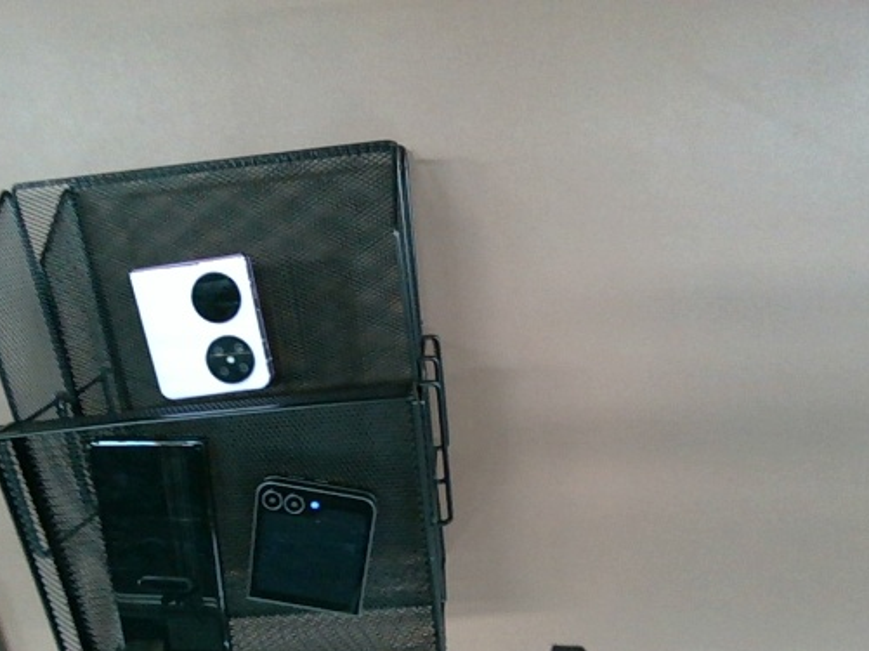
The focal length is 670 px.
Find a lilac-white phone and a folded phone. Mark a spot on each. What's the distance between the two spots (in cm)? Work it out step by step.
Lilac-white phone: at (200, 328), depth ≈ 42.8 cm
Folded phone: at (306, 544), depth ≈ 40.9 cm
Offset across the image ≈ 15.1 cm
Depth offset = 42.8 − 40.9 = 1.9 cm
Total distance = √(offset across the image² + depth offset²) = √(15.1² + 1.9²) = 15.2 cm
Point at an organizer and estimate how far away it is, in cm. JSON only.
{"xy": [422, 401], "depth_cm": 37.1}
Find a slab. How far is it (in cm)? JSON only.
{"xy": [158, 530], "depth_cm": 41.5}
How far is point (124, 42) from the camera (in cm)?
44.6
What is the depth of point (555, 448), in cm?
53.2
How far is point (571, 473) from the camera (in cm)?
53.8
